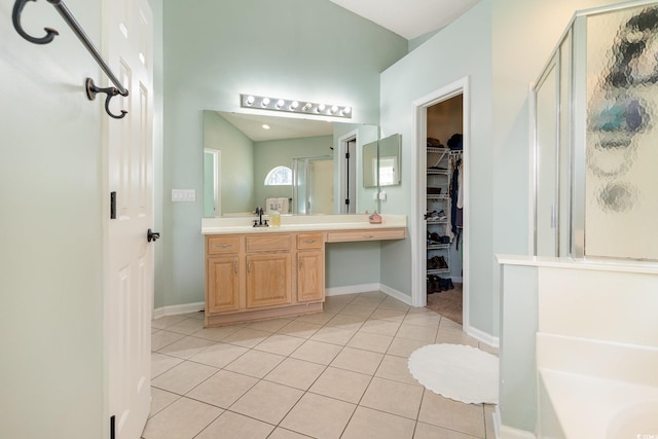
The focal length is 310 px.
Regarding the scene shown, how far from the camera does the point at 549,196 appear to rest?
79.3 inches

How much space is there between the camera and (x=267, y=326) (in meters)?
2.74

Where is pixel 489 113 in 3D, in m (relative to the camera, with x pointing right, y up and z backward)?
(1.26, 0.83, -2.39)

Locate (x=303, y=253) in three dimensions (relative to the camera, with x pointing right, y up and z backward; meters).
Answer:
(-0.24, -0.33, -2.96)

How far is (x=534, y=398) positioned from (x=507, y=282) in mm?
524

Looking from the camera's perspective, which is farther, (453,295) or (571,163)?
(453,295)

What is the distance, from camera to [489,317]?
2.39 metres

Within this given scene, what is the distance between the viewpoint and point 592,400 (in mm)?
1158

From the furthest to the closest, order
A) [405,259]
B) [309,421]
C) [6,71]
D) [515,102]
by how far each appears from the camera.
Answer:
[405,259] > [515,102] > [309,421] > [6,71]

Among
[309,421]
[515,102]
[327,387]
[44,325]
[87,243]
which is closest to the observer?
[44,325]

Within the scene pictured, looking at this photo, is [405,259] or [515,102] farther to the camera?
[405,259]

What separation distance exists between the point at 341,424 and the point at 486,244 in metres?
1.73

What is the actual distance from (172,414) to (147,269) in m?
0.76

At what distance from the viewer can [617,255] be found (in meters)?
1.39

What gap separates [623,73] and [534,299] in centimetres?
121

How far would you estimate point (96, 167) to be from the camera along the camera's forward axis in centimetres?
92

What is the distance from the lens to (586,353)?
1.29 meters

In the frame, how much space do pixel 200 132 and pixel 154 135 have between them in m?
0.43

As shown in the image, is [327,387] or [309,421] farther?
[327,387]

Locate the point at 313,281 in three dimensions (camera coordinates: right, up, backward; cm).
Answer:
(-16, -61, -300)

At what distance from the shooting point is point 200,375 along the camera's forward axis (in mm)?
1938

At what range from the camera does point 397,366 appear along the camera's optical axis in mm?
2053

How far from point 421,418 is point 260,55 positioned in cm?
345
